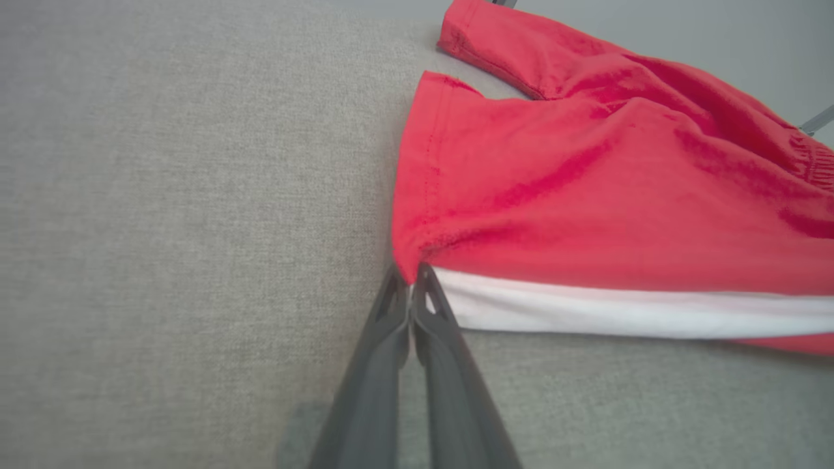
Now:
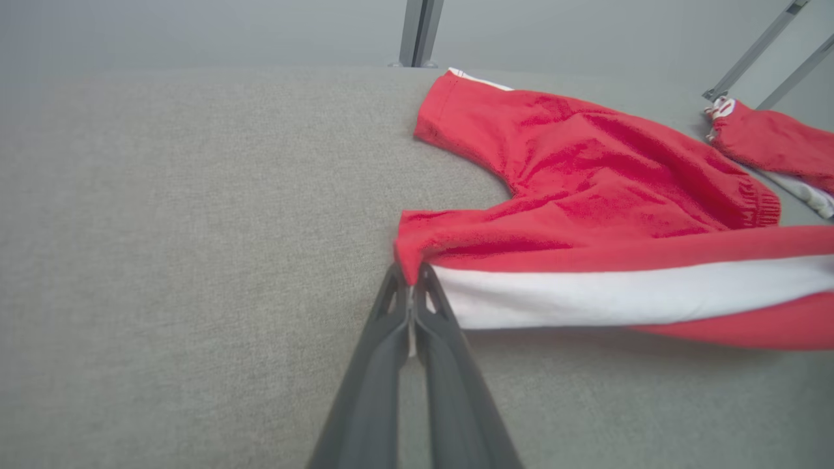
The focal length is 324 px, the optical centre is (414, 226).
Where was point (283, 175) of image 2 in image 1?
[311, 159]
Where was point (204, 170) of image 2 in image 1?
[197, 131]
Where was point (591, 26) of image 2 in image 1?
[691, 30]
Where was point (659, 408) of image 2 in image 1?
out of view
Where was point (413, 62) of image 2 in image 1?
hidden
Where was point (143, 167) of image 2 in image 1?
[112, 111]
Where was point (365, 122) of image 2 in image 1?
hidden
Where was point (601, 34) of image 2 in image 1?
[699, 42]
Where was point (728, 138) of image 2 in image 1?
out of view
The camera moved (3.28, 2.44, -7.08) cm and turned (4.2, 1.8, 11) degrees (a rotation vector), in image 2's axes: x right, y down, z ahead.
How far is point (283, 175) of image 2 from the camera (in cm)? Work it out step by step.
In image 1: (311, 159)
Lens distortion: small
With the camera's turn undone = (311, 159) rotated by (-4.2, -1.8, -11) degrees = (292, 204)
Disparity in y = 204 − 175 = 29 px
Pixels from centre = 204 − 226 = -22 px
Depth = (focal length × move down − pixels from centre × move ahead) ÷ disparity = (324 × 2.44 − (-22) × (-7.08)) ÷ 29 = (790.56 − 155.76) ÷ 29 = 634.8 ÷ 29 = 21.9 cm
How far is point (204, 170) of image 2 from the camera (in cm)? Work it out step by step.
In image 1: (197, 131)
Lens distortion: small
With the camera's turn undone = (197, 131) rotated by (-4.2, -1.8, -11) degrees = (173, 198)
Disparity in x = 173 − 204 = -31 px
Pixels from centre = 173 − 414 = -241 px
Depth = (focal length × move right − pixels from centre × move ahead) ÷ disparity = (324 × 3.28 − (-241) × (-7.08)) ÷ (-31) = (1062.72 − 1706.28) ÷ (-31) = -643.56 ÷ (-31) = 20.8 cm
